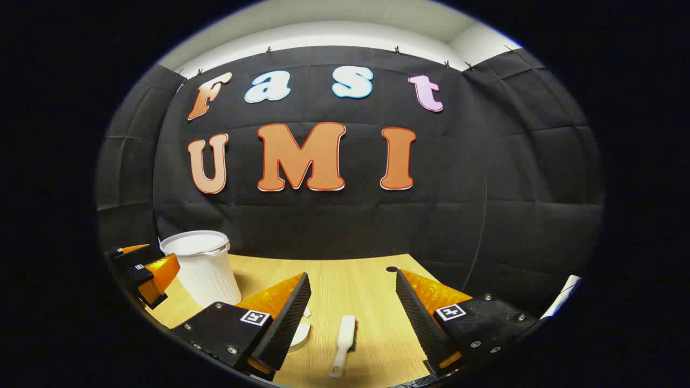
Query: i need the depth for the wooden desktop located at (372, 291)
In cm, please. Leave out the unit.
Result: 49.5
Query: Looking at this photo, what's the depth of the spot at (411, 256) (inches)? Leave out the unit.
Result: 29.6
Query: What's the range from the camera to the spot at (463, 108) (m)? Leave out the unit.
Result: 0.698
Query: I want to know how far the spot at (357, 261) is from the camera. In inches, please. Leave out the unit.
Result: 28.6
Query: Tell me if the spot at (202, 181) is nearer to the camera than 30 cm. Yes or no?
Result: No
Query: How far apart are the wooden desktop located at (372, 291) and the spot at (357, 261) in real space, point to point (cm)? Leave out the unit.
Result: 23.6
